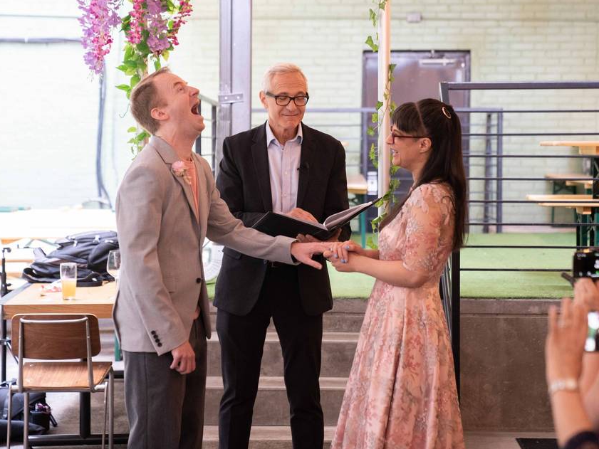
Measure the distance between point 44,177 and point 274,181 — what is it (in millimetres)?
7483

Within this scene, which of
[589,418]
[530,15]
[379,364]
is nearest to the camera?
[589,418]

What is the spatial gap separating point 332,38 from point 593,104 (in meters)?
3.24

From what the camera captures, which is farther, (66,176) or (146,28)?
(66,176)

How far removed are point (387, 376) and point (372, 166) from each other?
21.8ft

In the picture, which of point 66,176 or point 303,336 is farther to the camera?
point 66,176

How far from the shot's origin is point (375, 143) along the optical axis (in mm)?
9034

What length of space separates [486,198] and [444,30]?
6.82 ft

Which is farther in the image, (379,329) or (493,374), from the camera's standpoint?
(493,374)

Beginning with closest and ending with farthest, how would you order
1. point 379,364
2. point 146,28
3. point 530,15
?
1. point 379,364
2. point 146,28
3. point 530,15

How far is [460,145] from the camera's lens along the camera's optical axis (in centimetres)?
269

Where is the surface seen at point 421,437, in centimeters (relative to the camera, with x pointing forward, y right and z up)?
(264, 42, -73)

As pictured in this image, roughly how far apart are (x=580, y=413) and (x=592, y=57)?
28.8 ft

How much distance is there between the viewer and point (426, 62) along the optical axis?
929cm

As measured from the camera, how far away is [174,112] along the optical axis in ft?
8.23

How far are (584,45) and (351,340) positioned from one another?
21.2ft

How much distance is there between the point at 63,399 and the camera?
497 cm

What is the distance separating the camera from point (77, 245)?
5.26 meters

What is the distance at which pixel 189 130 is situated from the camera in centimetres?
253

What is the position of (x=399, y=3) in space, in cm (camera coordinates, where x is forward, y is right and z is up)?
(927, 121, 266)

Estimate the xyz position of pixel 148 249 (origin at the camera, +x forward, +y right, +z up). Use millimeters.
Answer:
(2337, -460, -76)

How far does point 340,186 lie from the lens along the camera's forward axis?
3262 mm

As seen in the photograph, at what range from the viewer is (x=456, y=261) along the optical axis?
4098mm
